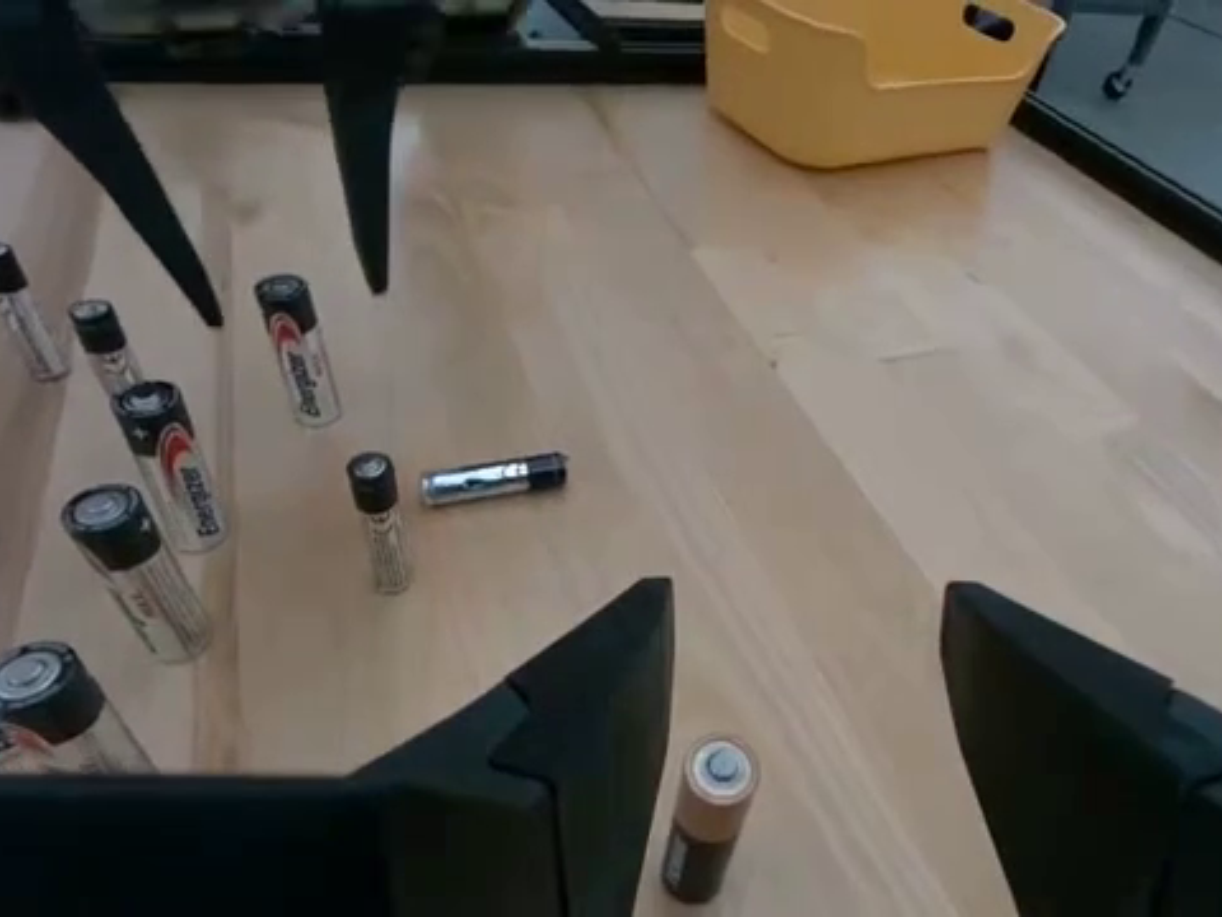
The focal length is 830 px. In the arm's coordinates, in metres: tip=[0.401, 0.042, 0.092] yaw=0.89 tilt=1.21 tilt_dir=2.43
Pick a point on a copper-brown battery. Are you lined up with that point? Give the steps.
Copper-brown battery: at (721, 765)
Where the gripper would land if lowered vertically: (769, 803)
Gap right in the picture ≈ -0.009 m
Gap up in the picture ≈ 0.006 m
Picture right, in the arm's axes = (cos(yaw), sin(yaw)) = (cos(0.89), sin(0.89)) = (0.629, 0.777)
Picture up, in the arm's axes = (-sin(yaw), cos(yaw)) = (-0.777, 0.629)
Move = gap right * picture right + gap up * picture up = -0.009 * (0.629, 0.777) + 0.006 * (-0.777, 0.629) = (-0.010, -0.003) m
Target = tip + move = (0.401, 0.042) + (-0.010, -0.003) = (0.391, 0.039) m
Distance to move = sqrt((-0.010)^2 + (-0.003)^2) = 0.010 m
Lined up (within 0.02 m)? 0.010 < 0.02, so yes
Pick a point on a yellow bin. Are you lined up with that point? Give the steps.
Yellow bin: at (859, 80)
Where the gripper would land if lowered vertically: (769, 803)
Gap right in the picture ≈ 0.056 m
Gap up in the picture ≈ 0.387 m
Picture right, in the arm's axes = (cos(yaw), sin(yaw)) = (cos(0.89), sin(0.89)) = (0.629, 0.777)
Picture up, in the arm's axes = (-sin(yaw), cos(yaw)) = (-0.777, 0.629)
Move = gap right * picture right + gap up * picture up = 0.056 * (0.629, 0.777) + 0.387 * (-0.777, 0.629) = (-0.265, 0.287) m
Target = tip + move = (0.401, 0.042) + (-0.265, 0.287) = (0.136, 0.329) m
Distance to move = sqrt((-0.265)^2 + 0.287^2) = 0.391 m
Lined up (within 0.02 m)? 0.391 >= 0.02, so no
